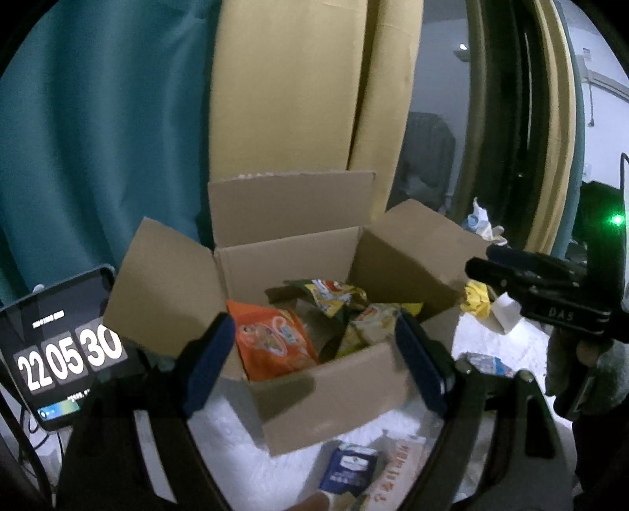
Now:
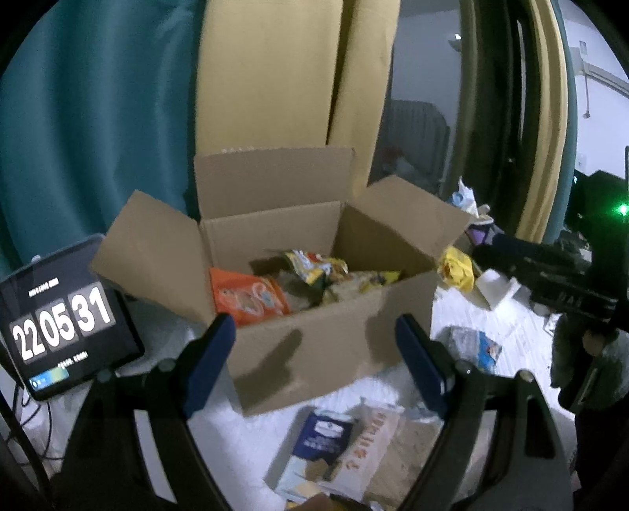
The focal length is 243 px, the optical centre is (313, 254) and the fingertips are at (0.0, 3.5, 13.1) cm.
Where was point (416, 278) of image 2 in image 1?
[440, 315]
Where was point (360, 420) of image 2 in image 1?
[384, 452]
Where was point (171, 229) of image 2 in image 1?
[185, 260]
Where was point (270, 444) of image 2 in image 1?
[295, 479]
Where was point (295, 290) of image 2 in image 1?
[314, 322]
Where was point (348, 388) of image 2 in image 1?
[372, 423]
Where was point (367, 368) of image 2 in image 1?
[389, 403]
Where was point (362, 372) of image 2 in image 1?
[385, 407]
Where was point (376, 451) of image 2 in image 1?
[402, 484]
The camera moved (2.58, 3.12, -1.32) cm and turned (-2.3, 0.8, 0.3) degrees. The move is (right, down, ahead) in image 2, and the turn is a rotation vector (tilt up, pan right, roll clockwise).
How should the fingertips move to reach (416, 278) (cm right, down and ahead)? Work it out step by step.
Match in image 1: (440, 315)
Lens distortion: too large to triangulate
Depth ≈ 25.9 cm
Right of the camera ≈ 11.8 cm
Down from the camera ≈ 2.8 cm
Offset = (right, down, depth) - fingertips = (11.8, 2.8, 25.9) - (0.0, 3.5, 13.1) = (11.8, -0.7, 12.8) cm
Is that point where the fingertips would close? no
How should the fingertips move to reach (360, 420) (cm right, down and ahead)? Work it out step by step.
Match in image 1: (384, 452)
Lens distortion: too large to triangulate
Depth ≈ 22.0 cm
Right of the camera ≈ 5.3 cm
Down from the camera ≈ 18.5 cm
Offset = (right, down, depth) - fingertips = (5.3, 18.5, 22.0) - (0.0, 3.5, 13.1) = (5.3, 15.0, 8.9) cm
Is that point where the fingertips would close? no
